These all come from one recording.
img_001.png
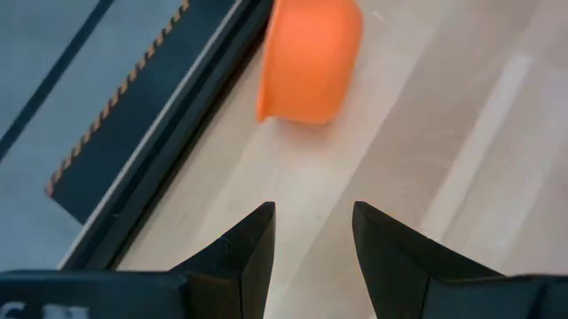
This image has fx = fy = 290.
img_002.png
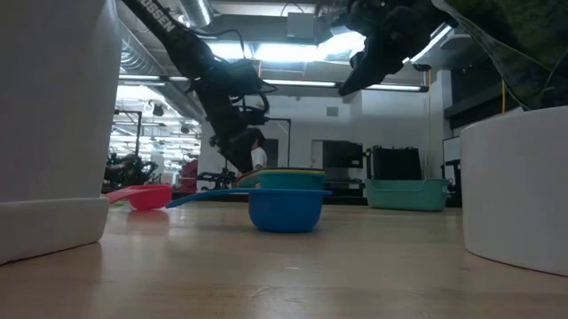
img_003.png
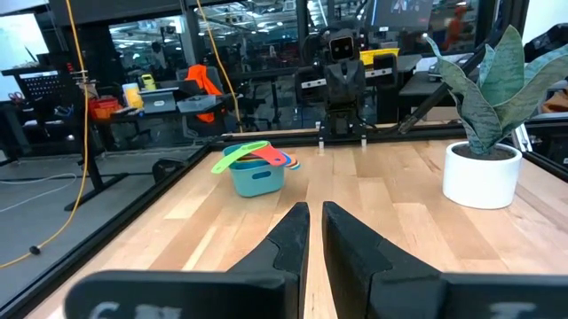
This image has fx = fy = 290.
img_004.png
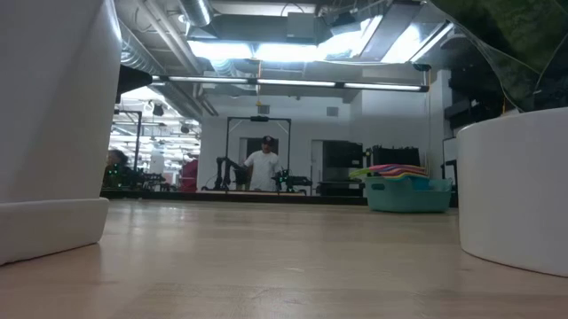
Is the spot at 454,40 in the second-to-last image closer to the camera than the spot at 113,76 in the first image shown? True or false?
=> false
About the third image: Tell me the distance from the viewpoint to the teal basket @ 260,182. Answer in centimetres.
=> 50.6
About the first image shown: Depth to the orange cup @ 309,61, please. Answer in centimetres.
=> 13.2
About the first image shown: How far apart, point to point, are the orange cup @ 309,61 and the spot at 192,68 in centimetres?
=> 9.1
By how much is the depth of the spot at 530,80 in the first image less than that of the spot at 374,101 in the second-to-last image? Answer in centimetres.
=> 87.5
